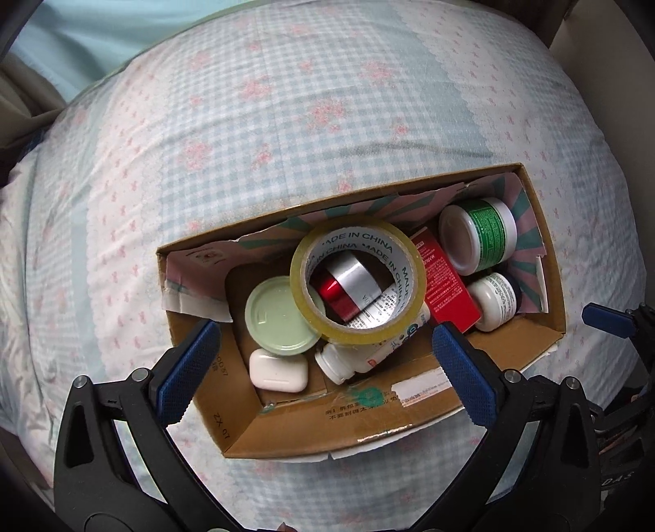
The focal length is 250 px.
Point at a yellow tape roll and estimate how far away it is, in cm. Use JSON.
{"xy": [371, 235], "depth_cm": 19.4}
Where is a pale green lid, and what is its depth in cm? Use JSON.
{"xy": [276, 324], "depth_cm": 20.4}
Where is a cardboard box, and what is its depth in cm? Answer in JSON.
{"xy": [249, 423], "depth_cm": 18.5}
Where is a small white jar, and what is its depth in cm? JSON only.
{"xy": [476, 229], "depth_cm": 18.9}
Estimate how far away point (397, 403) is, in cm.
16.9
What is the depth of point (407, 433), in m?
0.14
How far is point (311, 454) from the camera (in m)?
0.14
